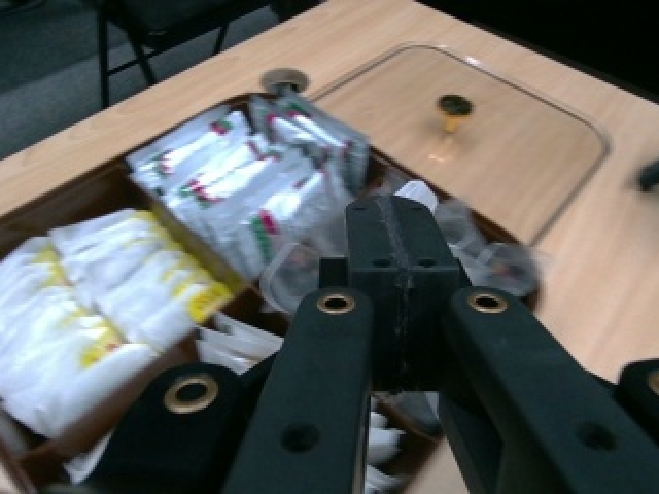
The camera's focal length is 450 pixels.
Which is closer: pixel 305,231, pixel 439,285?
Closer: pixel 439,285
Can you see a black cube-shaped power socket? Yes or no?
no
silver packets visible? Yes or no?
yes
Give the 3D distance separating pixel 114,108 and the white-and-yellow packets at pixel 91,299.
Just about 9.2 in.
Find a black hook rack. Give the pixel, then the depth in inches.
This photo doesn't show any black hook rack.
